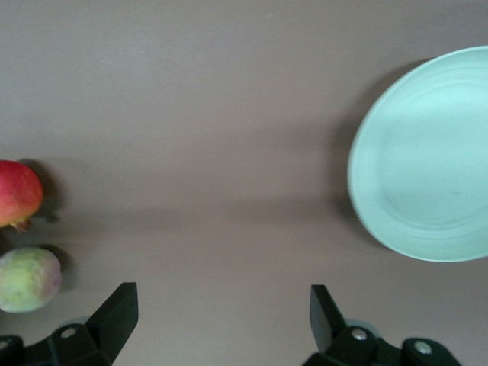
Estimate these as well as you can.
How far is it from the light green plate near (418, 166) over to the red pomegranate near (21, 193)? 44.6 cm
